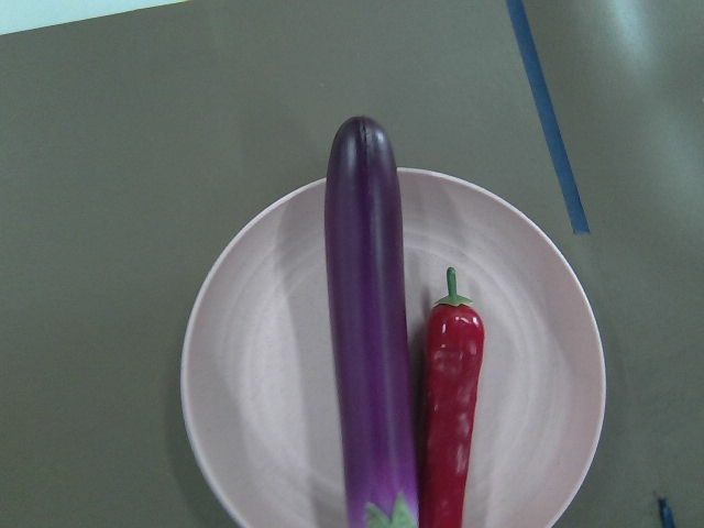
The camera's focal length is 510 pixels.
- In this picture, how far from the camera is pixel (117, 199)? (in inches) A rough figure will do. Don't use digits.
- Twelve inches.
- Tell me the distance from the camera to pixel (595, 23). (in inches) A rough figure will do. Don't use digits.
- Thirteen inches.
- the depth at pixel (631, 441)? (in inches) A rough figure will do. Don't use digits.
- Twelve inches.
- Next, the distance between pixel (84, 52) and pixel (222, 97). (in inches) A rough figure will do. Don't use digits.
- Three inches.
- what is distance of pixel (435, 50) to the camera
(in inches) A rough figure will do. Don't use digits.
- Thirteen inches.
- Give me the depth of pixel (222, 97). (in inches) A rough figure will do. Don't use digits.
- Twelve inches.
- How far from the camera would you say pixel (84, 52) is? (in inches) A rough figure will do. Don't use digits.
- Twelve inches.
